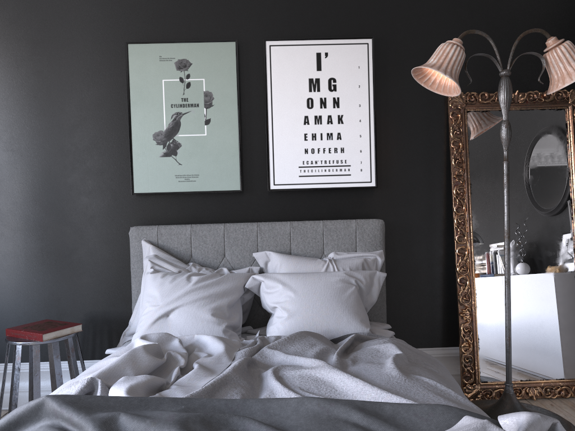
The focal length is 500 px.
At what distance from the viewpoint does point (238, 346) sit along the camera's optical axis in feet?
8.16

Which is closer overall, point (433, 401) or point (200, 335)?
point (433, 401)

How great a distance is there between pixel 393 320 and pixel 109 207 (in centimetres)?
223

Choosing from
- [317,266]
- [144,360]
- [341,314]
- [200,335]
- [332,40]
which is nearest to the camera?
[144,360]

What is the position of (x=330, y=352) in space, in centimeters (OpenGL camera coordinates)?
(21, -62, -244)

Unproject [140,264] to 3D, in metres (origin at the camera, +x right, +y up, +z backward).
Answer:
(-1.02, -0.27, -3.45)

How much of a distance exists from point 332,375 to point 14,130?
2935mm

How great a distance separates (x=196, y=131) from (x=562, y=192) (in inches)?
105

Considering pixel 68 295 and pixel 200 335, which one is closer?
pixel 200 335

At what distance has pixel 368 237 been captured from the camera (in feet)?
11.4

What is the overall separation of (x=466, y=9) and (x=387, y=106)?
2.95ft

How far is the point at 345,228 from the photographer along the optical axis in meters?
3.48

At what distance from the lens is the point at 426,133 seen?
143 inches

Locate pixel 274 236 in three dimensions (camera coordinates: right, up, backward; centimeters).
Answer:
(-9, -8, -346)

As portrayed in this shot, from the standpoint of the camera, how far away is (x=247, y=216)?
3.62m

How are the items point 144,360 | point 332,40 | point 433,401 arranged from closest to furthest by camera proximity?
1. point 433,401
2. point 144,360
3. point 332,40

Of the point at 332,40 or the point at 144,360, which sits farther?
the point at 332,40

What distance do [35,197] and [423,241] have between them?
9.28 feet

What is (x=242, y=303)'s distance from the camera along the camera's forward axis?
318 cm

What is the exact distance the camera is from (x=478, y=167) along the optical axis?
3.58 metres

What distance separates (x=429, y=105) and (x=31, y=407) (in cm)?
311

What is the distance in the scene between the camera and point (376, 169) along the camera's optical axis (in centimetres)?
357

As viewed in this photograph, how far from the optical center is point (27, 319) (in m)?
3.61
